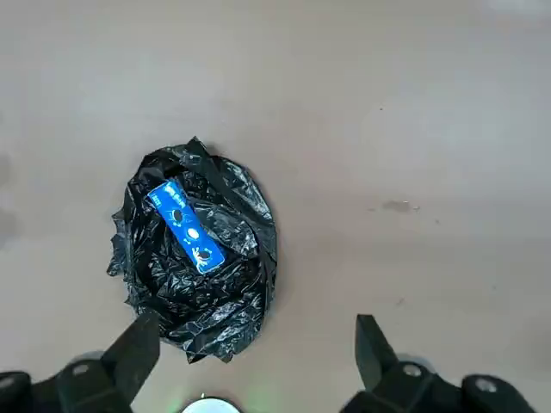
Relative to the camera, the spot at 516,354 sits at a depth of 73.5 centimetres.
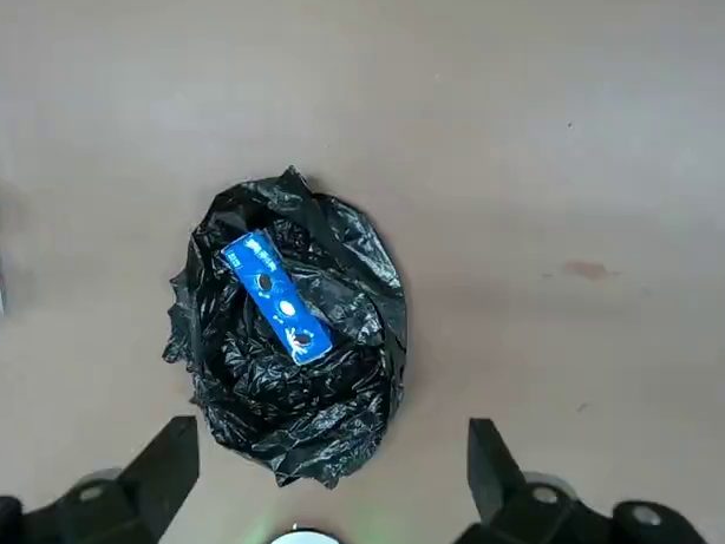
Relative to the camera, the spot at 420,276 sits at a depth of 61.9 centimetres.
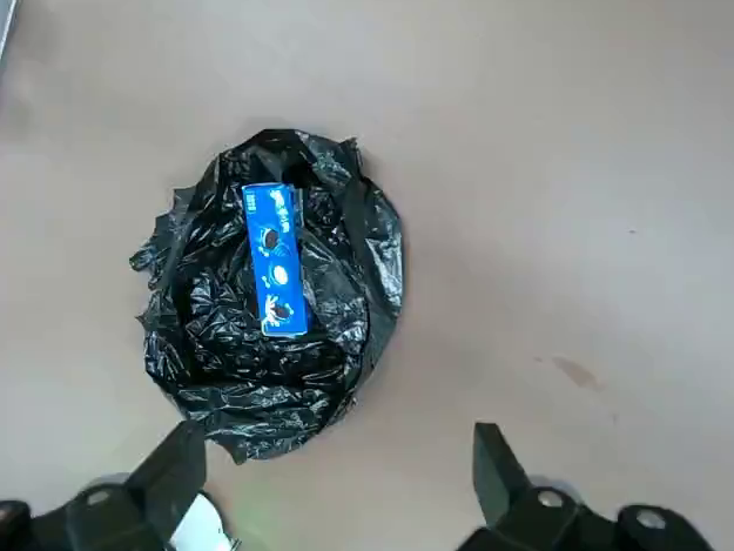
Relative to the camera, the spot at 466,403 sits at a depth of 61.5 centimetres.
